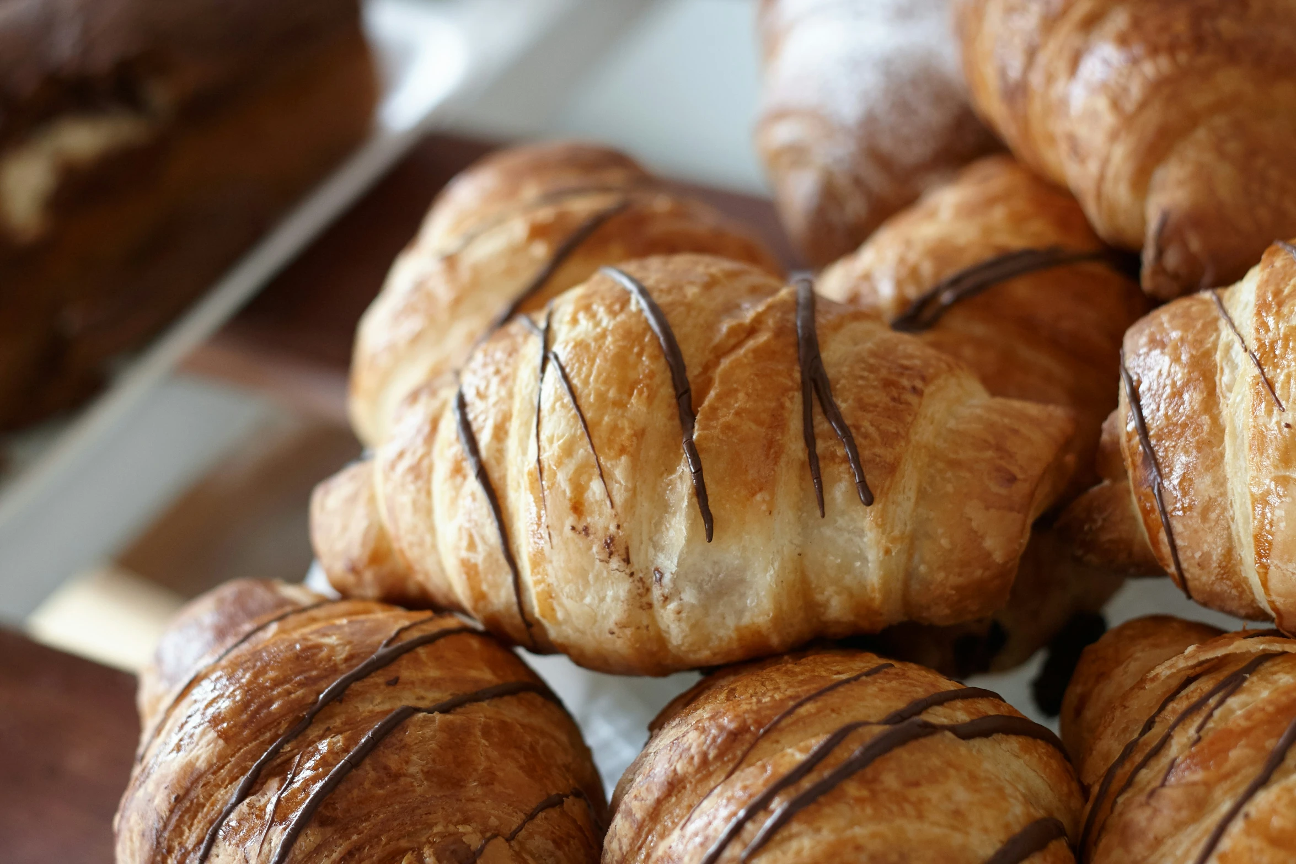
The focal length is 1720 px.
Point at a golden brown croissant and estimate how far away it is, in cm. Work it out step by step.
Pixel: (696, 478)
Endpoints: (317, 494), (1064, 457)
Size in the image = √((1064 − 317)² + (494 − 457)²) = 748 px
Real size ≈ 13.5 cm
Distance = focal length × real size ÷ size in the image = 1720 × 13.5 ÷ 748 = 31.0 cm
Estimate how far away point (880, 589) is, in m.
0.31
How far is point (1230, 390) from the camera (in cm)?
29.4
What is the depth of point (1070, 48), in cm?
35.8
